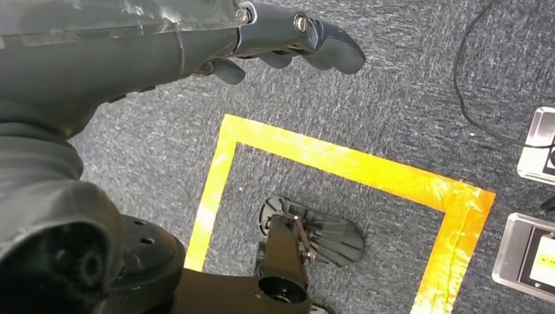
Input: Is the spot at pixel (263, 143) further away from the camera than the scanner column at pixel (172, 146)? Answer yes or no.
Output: I can't find the scanner column in this picture.
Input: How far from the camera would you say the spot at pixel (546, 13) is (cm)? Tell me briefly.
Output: Measured from the camera, the spot at pixel (546, 13) is 49.7 cm away.
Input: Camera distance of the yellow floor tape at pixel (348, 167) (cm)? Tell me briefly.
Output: The yellow floor tape at pixel (348, 167) lies at roughly 63.3 cm from the camera.
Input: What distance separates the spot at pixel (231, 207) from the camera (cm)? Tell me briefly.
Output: From where the picture was taken, the spot at pixel (231, 207) is about 77.5 cm away.
